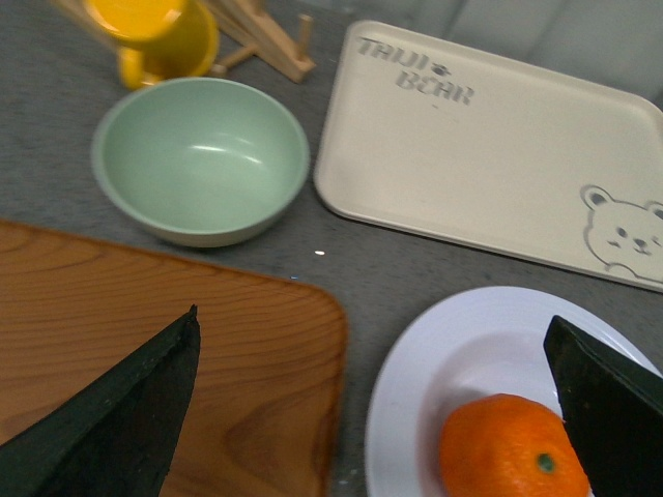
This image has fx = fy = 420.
Query: Looking at this photo, would you say the spot at pixel (628, 281) is nearer to the camera than the spot at pixel (190, 335)? (yes/no)
Result: No
Query: For the log: distance between the spot at pixel (267, 407) and the plate @ (466, 343)? In m, please. Round it.
Result: 0.14
Query: For this image, determine the depth of the spot at pixel (112, 103). In m, please. Round it.
Result: 0.36
